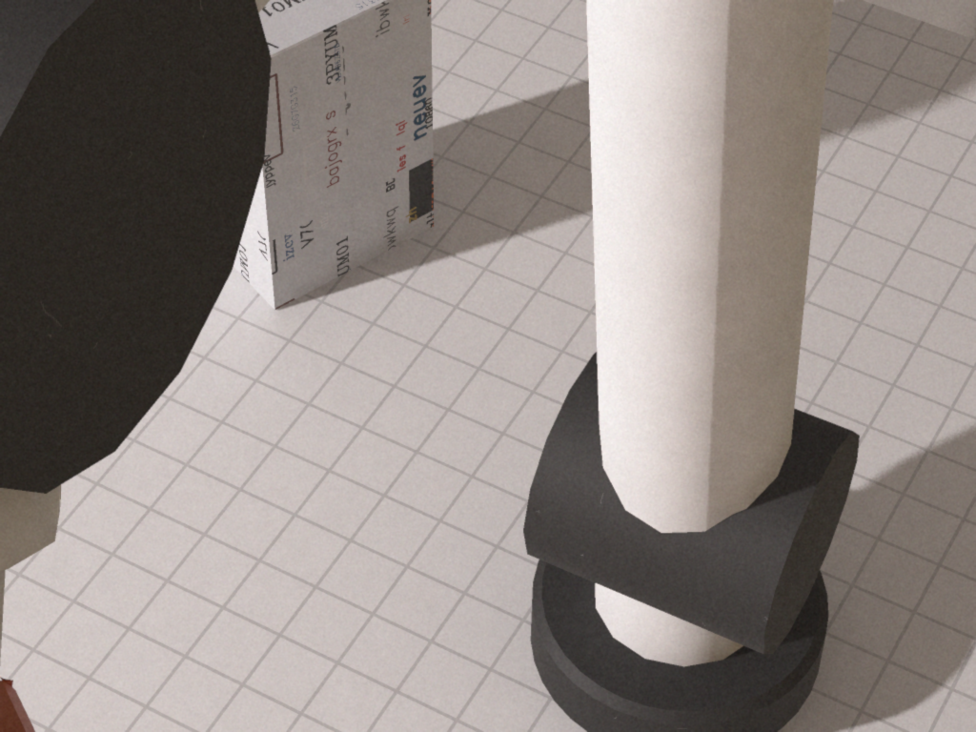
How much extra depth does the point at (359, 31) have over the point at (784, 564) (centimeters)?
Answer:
That's about 17.0 cm.
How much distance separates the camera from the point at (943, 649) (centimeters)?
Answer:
Depth: 100.4 cm.
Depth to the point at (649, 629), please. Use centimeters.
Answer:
That's 94.2 cm.
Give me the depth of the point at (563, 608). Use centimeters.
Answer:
It's 97.4 cm away.
